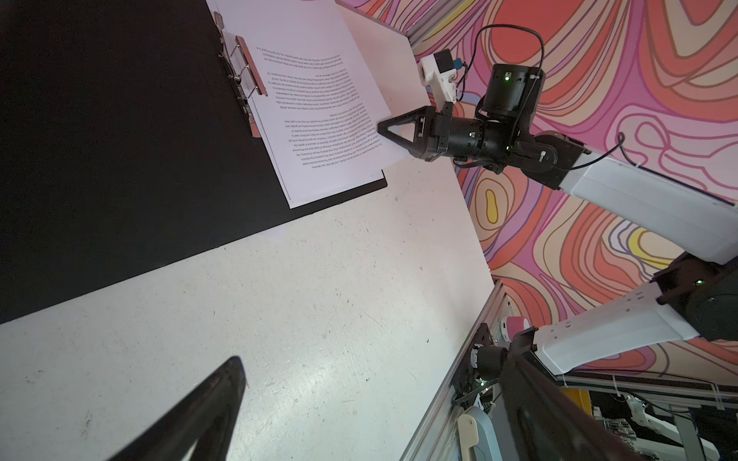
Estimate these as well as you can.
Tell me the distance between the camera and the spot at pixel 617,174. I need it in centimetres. Approximately 32 cm.
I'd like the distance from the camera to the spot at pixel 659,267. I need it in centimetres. Approximately 56 cm.
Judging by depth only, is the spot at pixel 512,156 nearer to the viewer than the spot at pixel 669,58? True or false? True.
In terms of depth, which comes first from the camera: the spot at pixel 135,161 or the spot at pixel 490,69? The spot at pixel 135,161.
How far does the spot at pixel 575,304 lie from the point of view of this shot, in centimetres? Approximately 68 cm.
